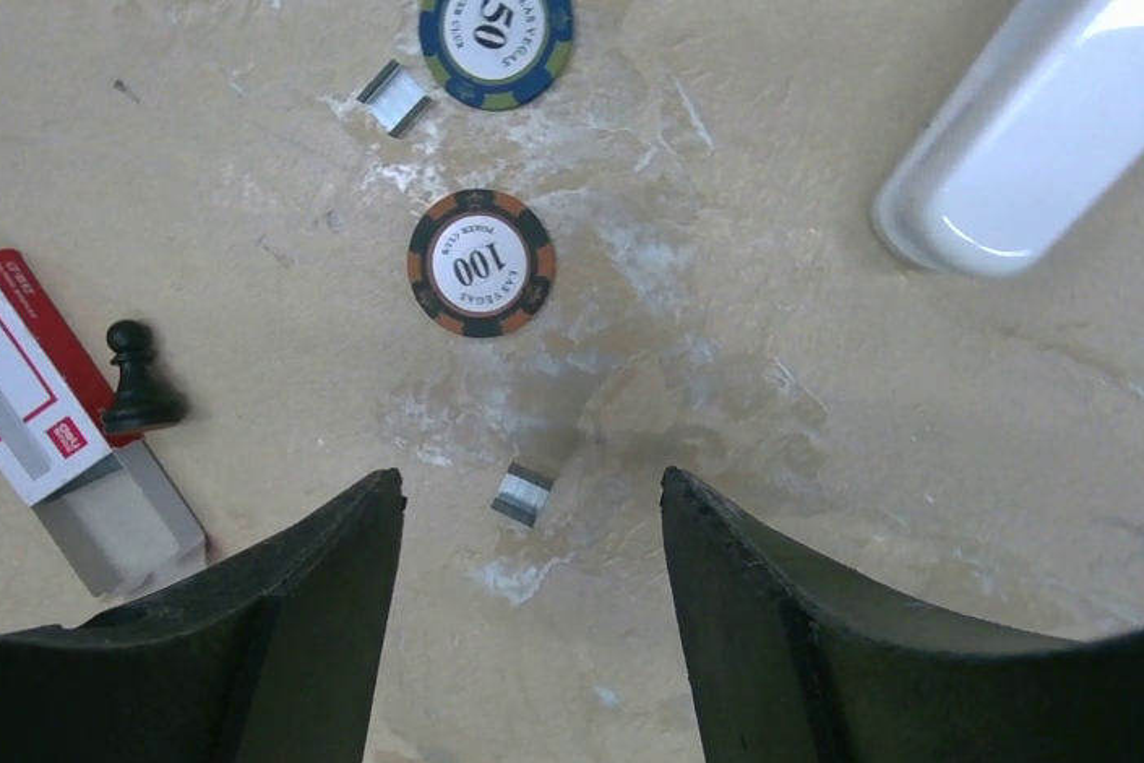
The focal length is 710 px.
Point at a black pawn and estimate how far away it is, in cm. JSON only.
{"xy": [138, 380], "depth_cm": 20.2}
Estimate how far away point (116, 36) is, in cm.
19.3
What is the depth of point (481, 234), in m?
0.189
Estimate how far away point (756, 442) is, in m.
0.194
